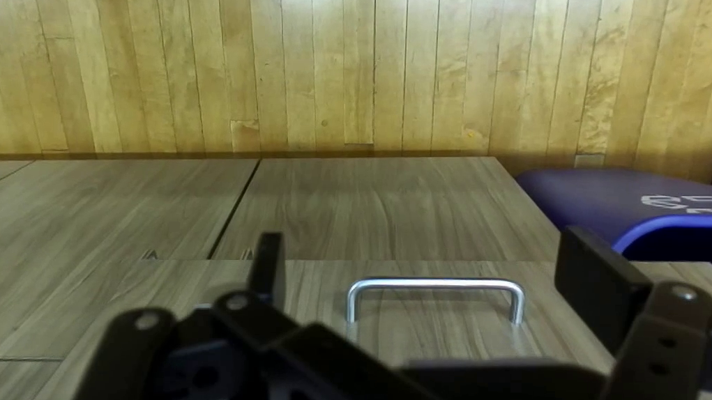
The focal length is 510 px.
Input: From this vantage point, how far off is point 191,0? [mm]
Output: Around 941 mm.
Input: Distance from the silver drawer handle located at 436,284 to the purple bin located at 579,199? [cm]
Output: I'd say 50.3 cm.
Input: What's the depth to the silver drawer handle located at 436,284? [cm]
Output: Approximately 34.5 cm.
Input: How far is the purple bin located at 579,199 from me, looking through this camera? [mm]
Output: Close to 766 mm.
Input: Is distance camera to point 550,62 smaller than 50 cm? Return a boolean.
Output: false
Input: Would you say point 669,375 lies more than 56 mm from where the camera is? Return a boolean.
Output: true
